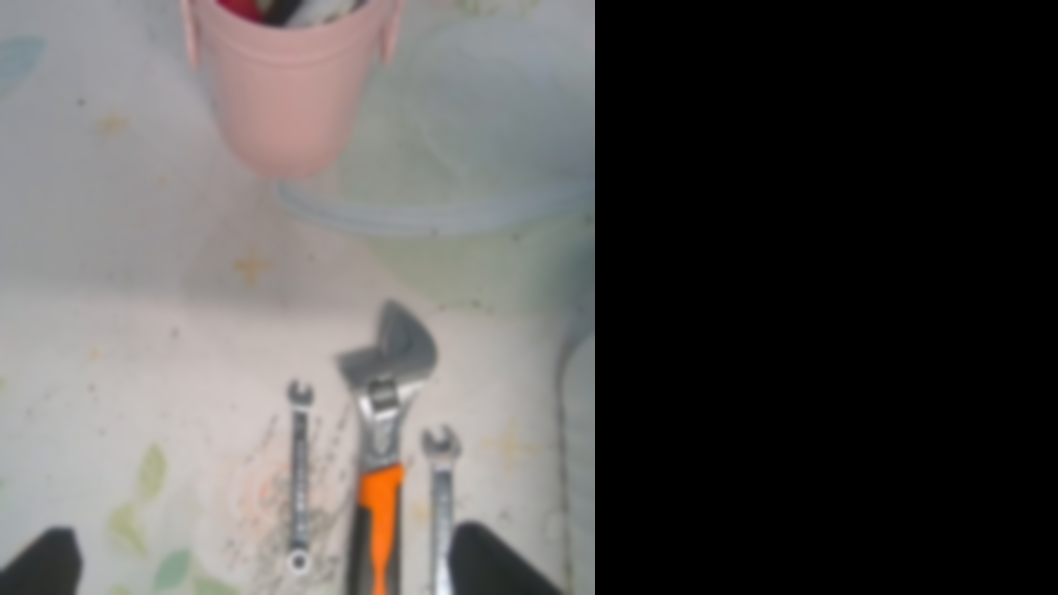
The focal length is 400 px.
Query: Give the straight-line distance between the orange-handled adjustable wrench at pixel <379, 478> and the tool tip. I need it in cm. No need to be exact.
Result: 16 cm
